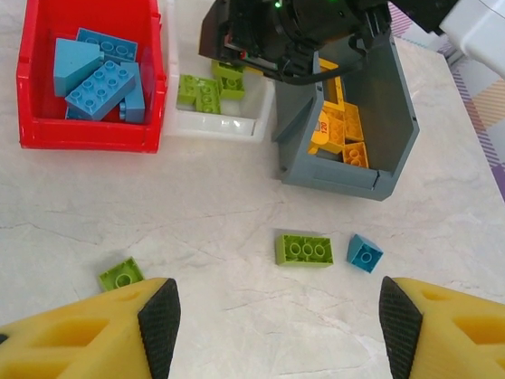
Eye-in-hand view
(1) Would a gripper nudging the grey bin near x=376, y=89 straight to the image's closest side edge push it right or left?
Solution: right
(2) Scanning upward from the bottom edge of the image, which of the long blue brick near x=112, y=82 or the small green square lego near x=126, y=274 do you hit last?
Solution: the long blue brick
